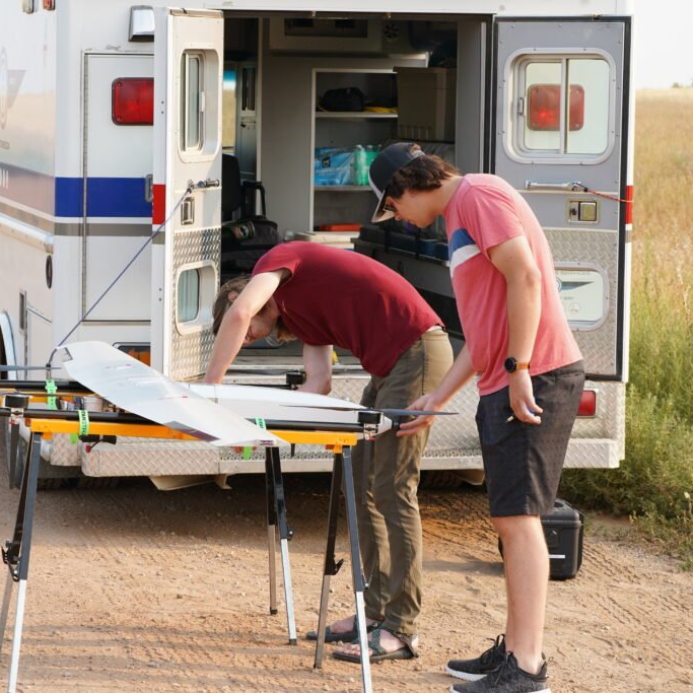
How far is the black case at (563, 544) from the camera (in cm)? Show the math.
Opposite edges: (560, 499), (560, 580)
Actual span ~ 34.7 cm
Span in the image = 580 - 499 = 81 px
Focal length ~ 3010 px
Depth = focal length * actual span / span in the image = 3010 * 34.7 / 81 = 1289.5 cm
